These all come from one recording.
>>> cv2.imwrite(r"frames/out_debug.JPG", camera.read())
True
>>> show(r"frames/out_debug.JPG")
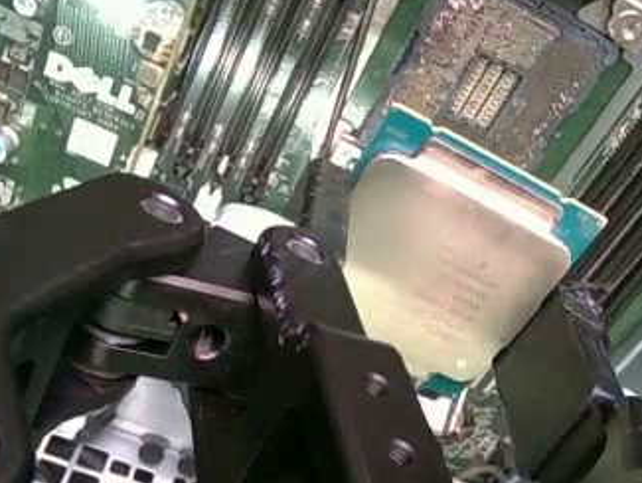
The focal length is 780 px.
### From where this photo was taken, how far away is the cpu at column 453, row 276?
14.5 centimetres

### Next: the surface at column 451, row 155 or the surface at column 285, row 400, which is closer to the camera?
The surface at column 285, row 400

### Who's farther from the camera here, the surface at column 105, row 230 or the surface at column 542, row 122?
The surface at column 542, row 122

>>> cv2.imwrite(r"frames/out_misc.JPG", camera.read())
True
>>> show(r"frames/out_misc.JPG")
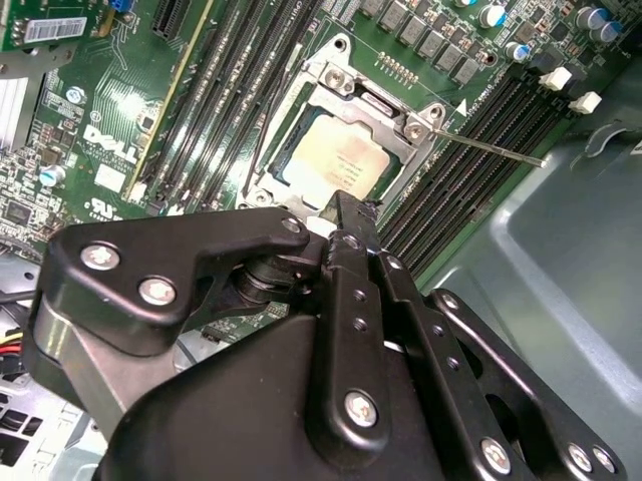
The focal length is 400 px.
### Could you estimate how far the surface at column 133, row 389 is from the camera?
6.2 centimetres

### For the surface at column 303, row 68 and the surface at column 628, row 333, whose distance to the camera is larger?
The surface at column 303, row 68

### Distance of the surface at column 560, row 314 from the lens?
16.0 centimetres

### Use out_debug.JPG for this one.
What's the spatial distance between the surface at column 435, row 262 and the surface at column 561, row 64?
9.8 centimetres

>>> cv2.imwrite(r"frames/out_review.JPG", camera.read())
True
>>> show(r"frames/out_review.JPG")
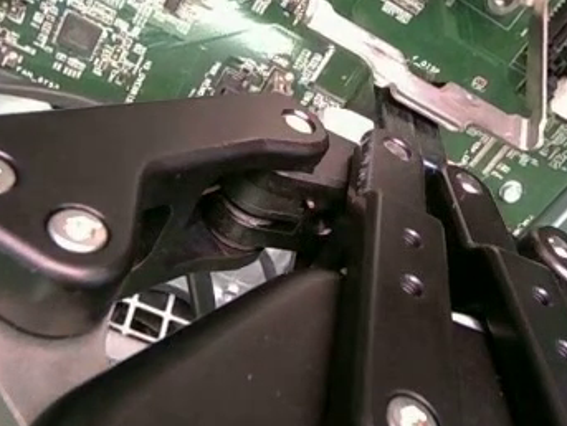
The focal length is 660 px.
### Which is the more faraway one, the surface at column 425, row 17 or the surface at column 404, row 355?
The surface at column 425, row 17

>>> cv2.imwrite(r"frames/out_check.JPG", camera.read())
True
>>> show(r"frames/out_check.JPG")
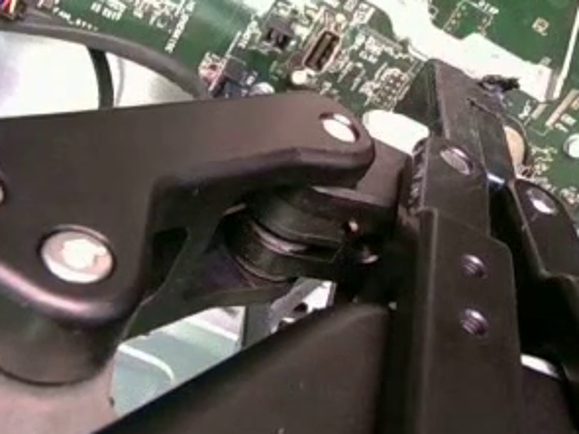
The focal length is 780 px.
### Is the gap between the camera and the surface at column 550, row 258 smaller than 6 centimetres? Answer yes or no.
No

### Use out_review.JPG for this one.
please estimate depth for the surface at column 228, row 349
7.2 centimetres

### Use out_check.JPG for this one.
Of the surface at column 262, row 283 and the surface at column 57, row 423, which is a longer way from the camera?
The surface at column 262, row 283

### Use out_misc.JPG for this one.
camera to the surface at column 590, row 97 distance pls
17.2 centimetres

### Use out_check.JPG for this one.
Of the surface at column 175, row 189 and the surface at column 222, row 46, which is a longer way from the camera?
The surface at column 222, row 46

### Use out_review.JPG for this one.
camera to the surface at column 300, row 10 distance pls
18.5 centimetres

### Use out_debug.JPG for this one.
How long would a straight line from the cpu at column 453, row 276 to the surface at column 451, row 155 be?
2.3 centimetres

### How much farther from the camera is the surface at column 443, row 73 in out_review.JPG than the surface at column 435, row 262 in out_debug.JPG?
5.1 centimetres

